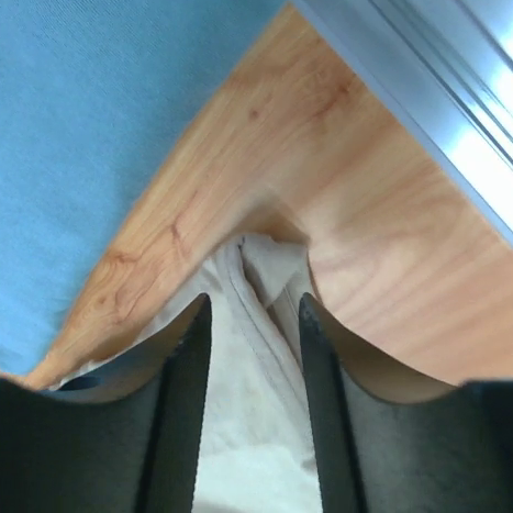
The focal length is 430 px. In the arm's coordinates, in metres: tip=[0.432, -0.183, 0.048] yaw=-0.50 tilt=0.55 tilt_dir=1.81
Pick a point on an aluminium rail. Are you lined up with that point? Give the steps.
Aluminium rail: at (484, 118)
Where the gripper would land: (281, 271)
Offset right in the picture ≈ 0.061 m
Offset up in the picture ≈ 0.063 m
Picture right, in the arm's axes = (cos(yaw), sin(yaw)) = (cos(-0.50), sin(-0.50)) = (0.878, -0.479)
Picture up, in the arm's axes = (-sin(yaw), cos(yaw)) = (0.479, 0.878)
Move = offset right * picture right + offset up * picture up = 0.061 * (0.878, -0.479) + 0.063 * (0.479, 0.878) = (0.084, 0.026) m
New position = tip + move = (0.432, -0.183) + (0.084, 0.026) = (0.516, -0.157) m
Length of the move = sqrt(0.084^2 + 0.026^2) = 0.088 m
Lined up (within 0.02 m)? 0.088 >= 0.02, so no
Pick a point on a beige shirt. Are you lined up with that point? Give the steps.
Beige shirt: at (243, 425)
Where the gripper would land: (281, 271)
Offset right in the picture ≈ -0.018 m
Offset up in the picture ≈ -0.096 m
Picture right, in the arm's axes = (cos(yaw), sin(yaw)) = (cos(-0.50), sin(-0.50)) = (0.878, -0.479)
Picture up, in the arm's axes = (-sin(yaw), cos(yaw)) = (0.479, 0.878)
Move = offset right * picture right + offset up * picture up = -0.018 * (0.878, -0.479) + (-0.096) * (0.479, 0.878) = (-0.062, -0.076) m
New position = tip + move = (0.432, -0.183) + (-0.062, -0.076) = (0.370, -0.259) m
Length of the move = sqrt((-0.062)^2 + (-0.076)^2) = 0.098 m
Lined up (within 0.02 m)? 0.098 >= 0.02, so no
